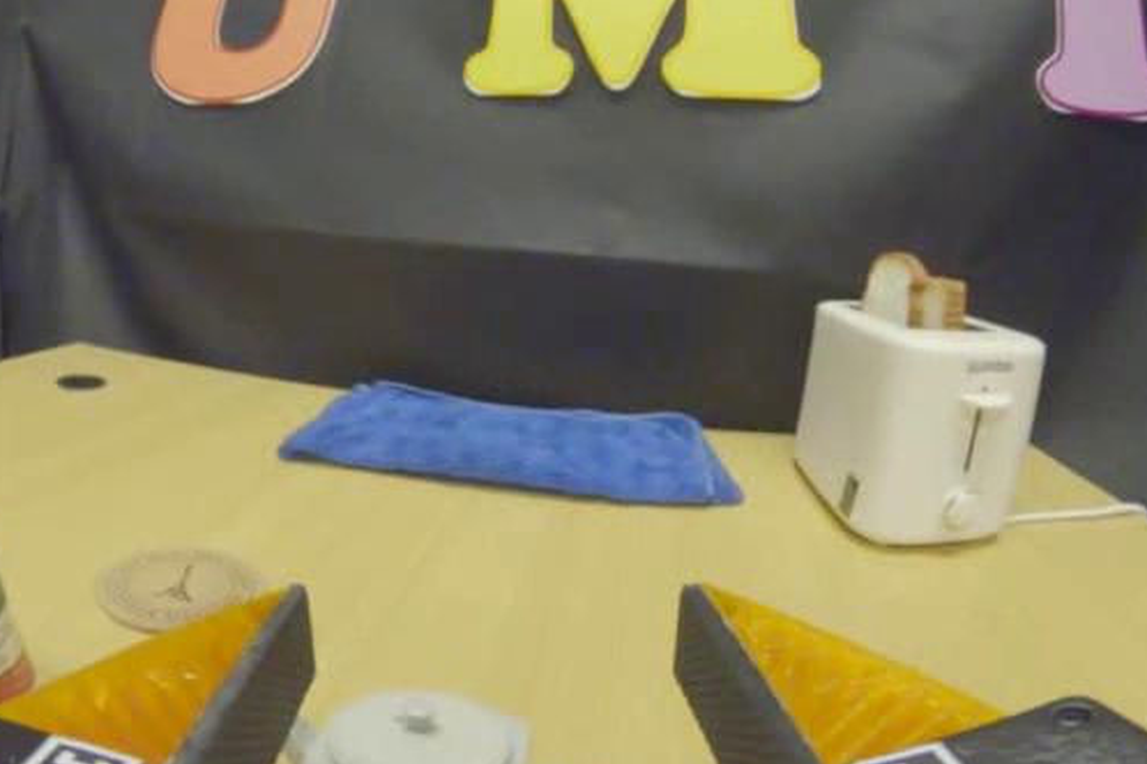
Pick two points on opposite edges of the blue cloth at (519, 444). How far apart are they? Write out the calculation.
True size: about 35.6 cm
Edge pixels: (310, 422), (724, 466)
Size in the image = sqrt((724 - 310)^2 + (466 - 422)^2) = 416 px
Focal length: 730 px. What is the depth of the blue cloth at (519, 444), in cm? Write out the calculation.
Depth = focal length * true size / size in the image = 730 * 35.6 / 416 = 62.5 cm
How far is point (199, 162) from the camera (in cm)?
84.6
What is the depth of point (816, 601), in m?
0.368
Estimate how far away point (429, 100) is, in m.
0.762
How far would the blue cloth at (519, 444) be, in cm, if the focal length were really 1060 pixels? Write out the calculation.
Depth = focal length * true size / size in the image = 1060 * 35.6 / 416 = 90.7 cm
